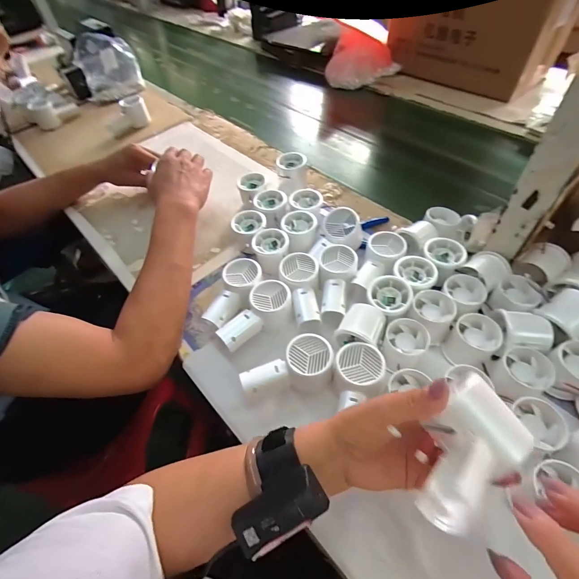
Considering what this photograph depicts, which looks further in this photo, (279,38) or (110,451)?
(279,38)

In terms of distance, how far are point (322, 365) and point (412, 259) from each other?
20.9cm

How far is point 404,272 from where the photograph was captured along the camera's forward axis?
0.467 meters

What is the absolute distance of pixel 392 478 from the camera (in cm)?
26.6

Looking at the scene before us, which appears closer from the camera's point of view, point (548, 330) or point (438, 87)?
point (548, 330)

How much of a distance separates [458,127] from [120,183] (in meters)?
0.813

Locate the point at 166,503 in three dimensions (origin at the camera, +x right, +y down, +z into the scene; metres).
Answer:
(-0.103, 0.178, 0.274)

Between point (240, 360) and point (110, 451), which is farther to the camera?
point (110, 451)

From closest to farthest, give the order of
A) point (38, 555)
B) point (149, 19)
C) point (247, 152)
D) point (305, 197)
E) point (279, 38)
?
point (38, 555), point (305, 197), point (247, 152), point (279, 38), point (149, 19)

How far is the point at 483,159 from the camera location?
83.9 cm

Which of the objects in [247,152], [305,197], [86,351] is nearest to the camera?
[86,351]

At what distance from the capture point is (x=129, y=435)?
0.709 m

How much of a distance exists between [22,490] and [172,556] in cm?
41.9

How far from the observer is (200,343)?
18.31 inches

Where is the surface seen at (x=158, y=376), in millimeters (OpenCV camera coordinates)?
(-168, 112, 423)

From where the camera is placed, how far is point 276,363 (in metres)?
0.396

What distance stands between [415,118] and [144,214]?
724 mm

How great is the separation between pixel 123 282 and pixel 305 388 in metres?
0.352

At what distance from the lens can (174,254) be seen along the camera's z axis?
18.55 inches

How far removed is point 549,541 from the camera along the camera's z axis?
170 millimetres

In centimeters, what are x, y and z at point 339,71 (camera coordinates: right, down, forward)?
(14.4, -62.3, 94.2)

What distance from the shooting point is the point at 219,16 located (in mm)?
1391

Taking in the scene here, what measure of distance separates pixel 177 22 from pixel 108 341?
1.664m
